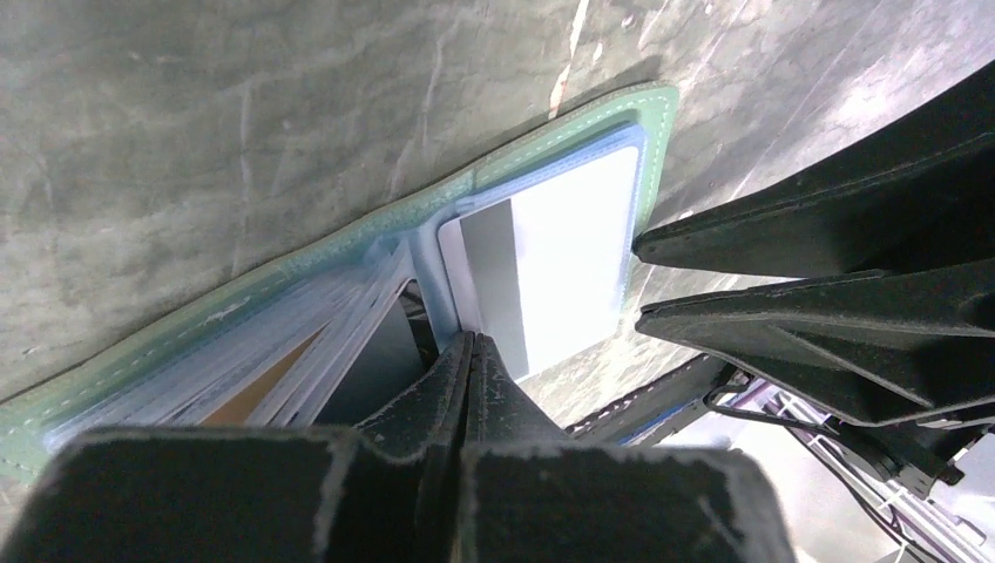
### If you moved straight from the lens to each object at the same pace, which trip, to the tan-brown card at column 252, row 388 or the pale bluish card at column 564, row 259, would be quicker? Answer in JSON.
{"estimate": "the tan-brown card"}

### For someone standing behind the camera and looking the same way, is the tan-brown card at column 252, row 388 to their left or right? Answer in JSON.
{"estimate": "left"}

### If the items were listed from top to bottom as they appear in the image, would the pale bluish card at column 564, row 259 come before the tan-brown card at column 252, row 388? Answer in JSON.
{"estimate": "yes"}

### Turned a quarter turn counterclockwise, would the tan-brown card at column 252, row 388 sit above the pale bluish card at column 564, row 259 in the picture? Answer in JSON.
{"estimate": "no"}

### If the photo were rotated 90 degrees clockwise, which would be further left: the pale bluish card at column 564, row 259 or the tan-brown card at column 252, row 388? Answer in JSON.
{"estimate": "the tan-brown card"}

